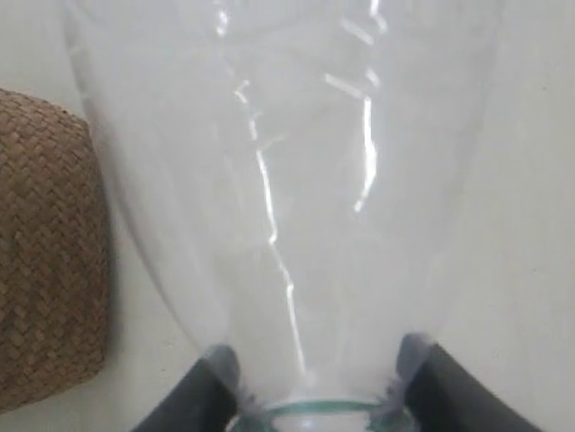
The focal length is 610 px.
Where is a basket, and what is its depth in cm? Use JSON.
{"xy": [10, 277], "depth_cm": 31.3}
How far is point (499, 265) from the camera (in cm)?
25.5
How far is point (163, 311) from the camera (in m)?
0.348
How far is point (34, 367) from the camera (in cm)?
33.7
